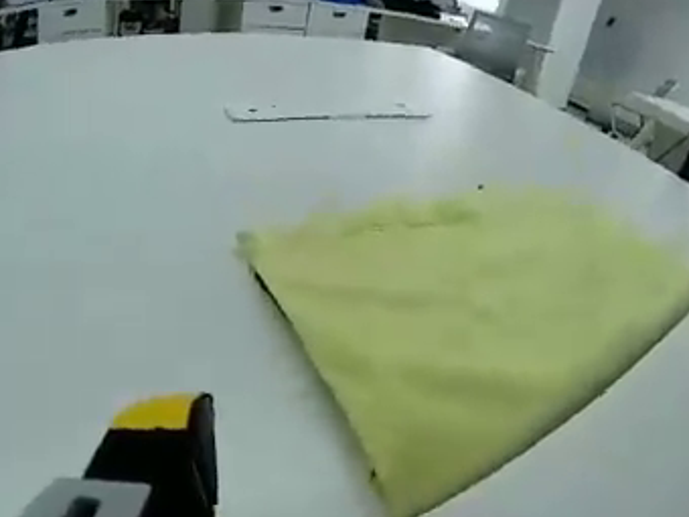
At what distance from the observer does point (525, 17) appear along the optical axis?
3.701 metres

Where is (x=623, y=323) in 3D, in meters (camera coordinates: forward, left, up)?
(0.268, -0.203, -0.054)

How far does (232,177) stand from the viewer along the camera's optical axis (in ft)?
1.222

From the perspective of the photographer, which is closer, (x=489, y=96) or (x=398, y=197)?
(x=398, y=197)

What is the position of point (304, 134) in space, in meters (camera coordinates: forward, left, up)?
(0.475, 0.049, 0.138)

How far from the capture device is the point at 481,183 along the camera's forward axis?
43.8 centimetres

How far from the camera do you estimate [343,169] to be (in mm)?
416

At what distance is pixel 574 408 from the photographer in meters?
0.208

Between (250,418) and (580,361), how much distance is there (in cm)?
19.9

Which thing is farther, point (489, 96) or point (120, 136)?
point (489, 96)

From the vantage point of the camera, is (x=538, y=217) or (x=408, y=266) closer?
(x=408, y=266)

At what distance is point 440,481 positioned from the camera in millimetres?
173

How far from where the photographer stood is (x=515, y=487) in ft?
0.561

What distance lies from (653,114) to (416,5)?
1788 millimetres

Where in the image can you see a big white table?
(33, 209)

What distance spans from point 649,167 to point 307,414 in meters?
0.765

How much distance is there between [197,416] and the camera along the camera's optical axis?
0.100 m

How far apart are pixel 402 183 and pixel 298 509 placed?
0.319 m
